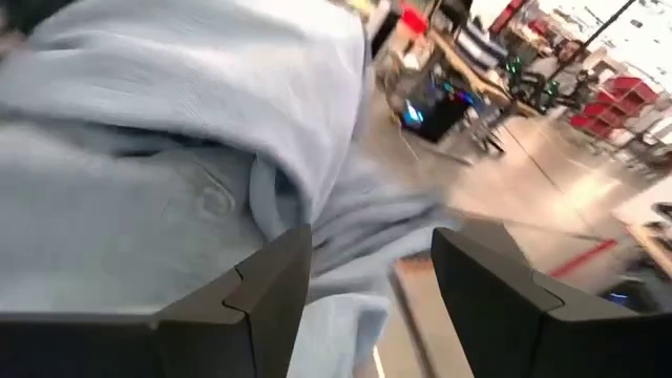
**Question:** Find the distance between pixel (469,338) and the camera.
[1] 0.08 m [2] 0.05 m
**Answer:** 1

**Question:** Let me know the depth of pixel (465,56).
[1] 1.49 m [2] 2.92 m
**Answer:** 2

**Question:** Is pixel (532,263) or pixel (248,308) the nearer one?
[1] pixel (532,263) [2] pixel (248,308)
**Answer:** 2

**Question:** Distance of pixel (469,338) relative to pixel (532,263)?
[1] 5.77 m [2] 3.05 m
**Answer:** 2

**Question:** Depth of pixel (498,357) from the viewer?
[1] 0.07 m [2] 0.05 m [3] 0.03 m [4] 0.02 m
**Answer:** 1

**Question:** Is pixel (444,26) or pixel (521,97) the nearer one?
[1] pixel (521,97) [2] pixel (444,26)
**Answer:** 1

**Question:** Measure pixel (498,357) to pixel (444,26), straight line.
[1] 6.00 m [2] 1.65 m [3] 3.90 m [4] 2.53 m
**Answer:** 3

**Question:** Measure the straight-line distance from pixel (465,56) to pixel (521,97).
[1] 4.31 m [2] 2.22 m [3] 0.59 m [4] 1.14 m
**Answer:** 3

